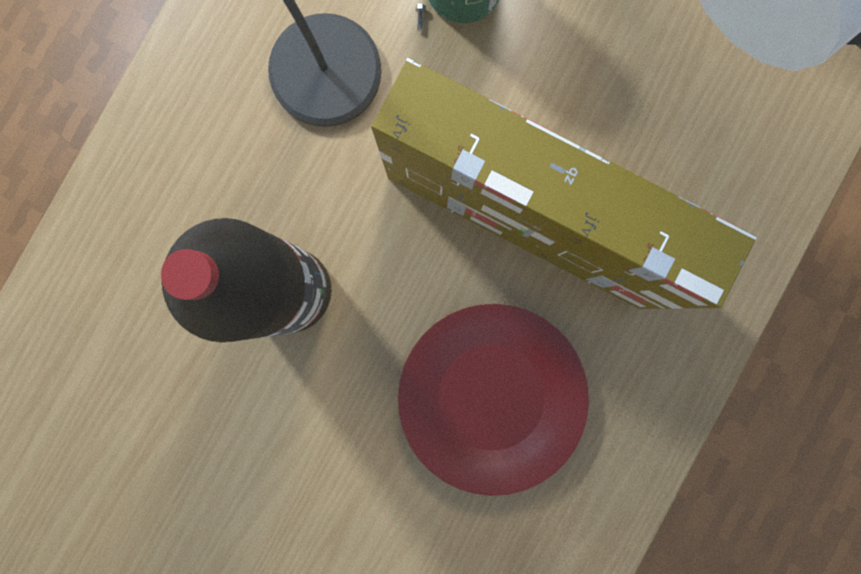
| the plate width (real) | 18.8 cm |
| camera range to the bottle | 47.1 cm |
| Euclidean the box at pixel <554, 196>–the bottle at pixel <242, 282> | 23.2 cm |
